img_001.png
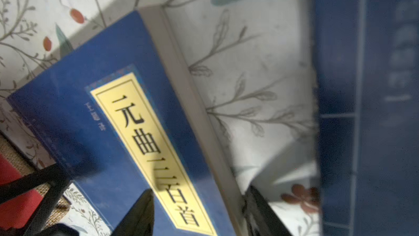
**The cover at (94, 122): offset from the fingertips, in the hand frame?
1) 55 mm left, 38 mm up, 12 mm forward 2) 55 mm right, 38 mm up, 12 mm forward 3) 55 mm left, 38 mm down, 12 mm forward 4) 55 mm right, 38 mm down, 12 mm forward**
1

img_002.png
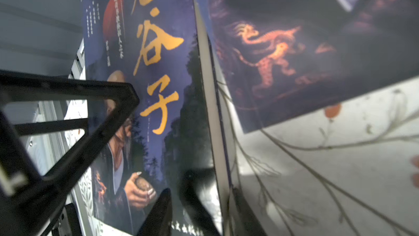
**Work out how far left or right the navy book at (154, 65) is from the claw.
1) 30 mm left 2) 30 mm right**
1

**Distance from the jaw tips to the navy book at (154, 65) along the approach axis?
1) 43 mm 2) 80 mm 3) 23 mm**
1

